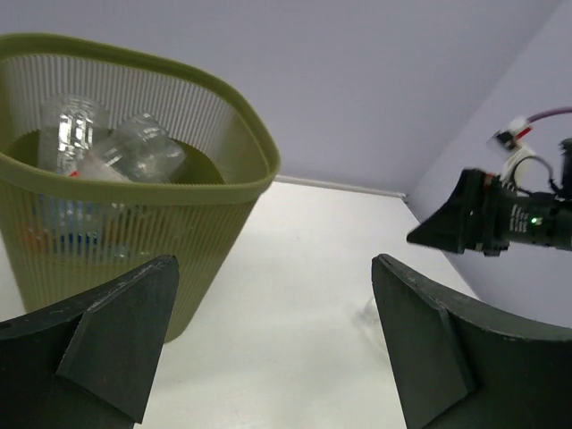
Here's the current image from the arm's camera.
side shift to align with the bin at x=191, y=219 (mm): left by 76
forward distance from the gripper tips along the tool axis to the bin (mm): 107
